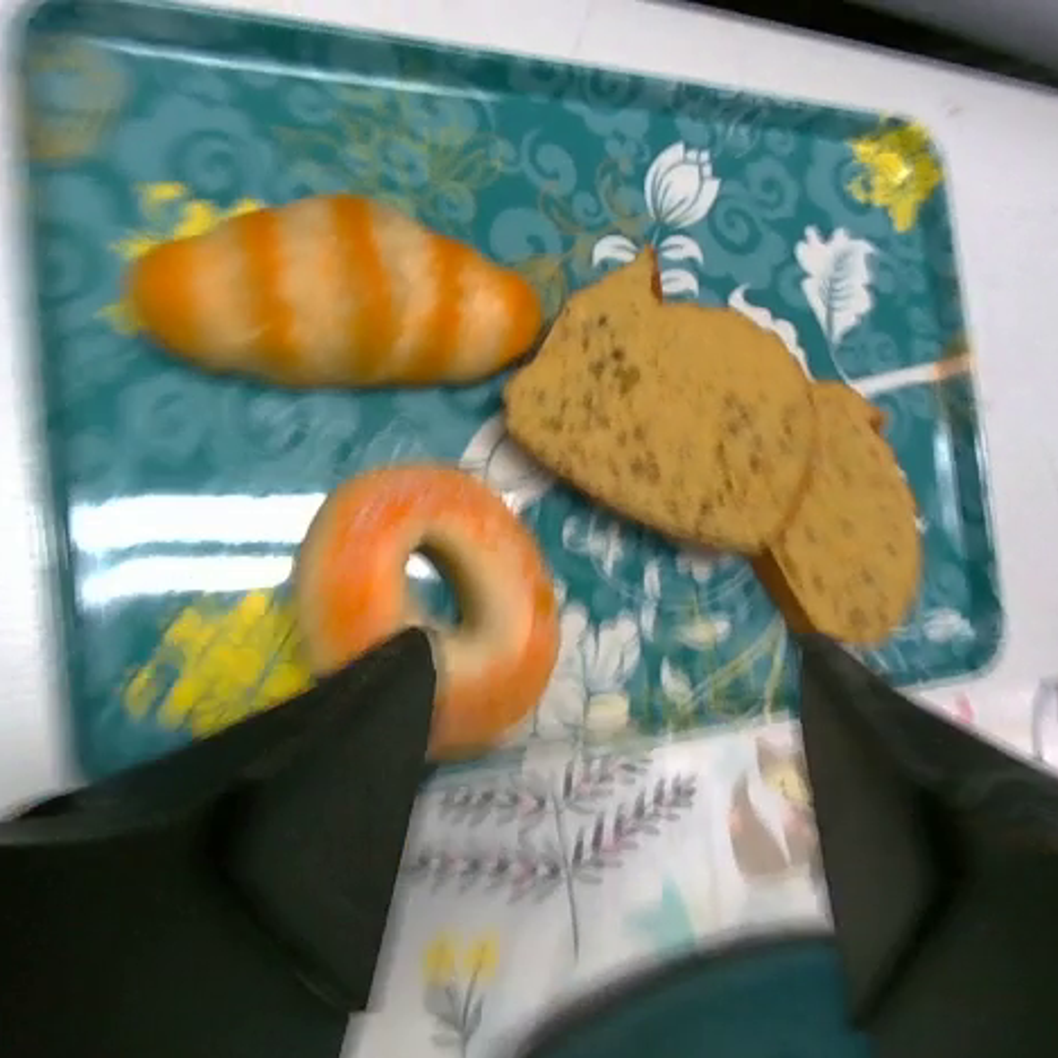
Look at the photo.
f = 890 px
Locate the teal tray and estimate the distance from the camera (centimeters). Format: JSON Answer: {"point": [75, 453], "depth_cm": 27.4}
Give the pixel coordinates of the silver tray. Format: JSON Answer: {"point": null}
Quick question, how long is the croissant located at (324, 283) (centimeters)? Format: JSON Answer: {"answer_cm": 12.9}
